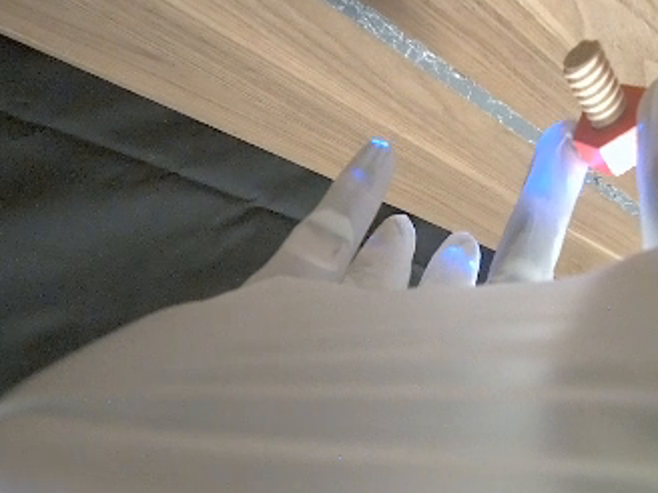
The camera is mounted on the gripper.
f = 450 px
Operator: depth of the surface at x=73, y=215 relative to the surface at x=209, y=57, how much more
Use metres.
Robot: Approximately 0.084 m.
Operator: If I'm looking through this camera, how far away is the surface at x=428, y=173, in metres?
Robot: Approximately 0.415 m.
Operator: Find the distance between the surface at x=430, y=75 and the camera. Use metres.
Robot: Approximately 0.273 m.
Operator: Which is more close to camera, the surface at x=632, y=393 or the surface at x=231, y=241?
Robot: The surface at x=632, y=393.
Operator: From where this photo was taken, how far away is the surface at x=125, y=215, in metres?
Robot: Approximately 0.436 m.
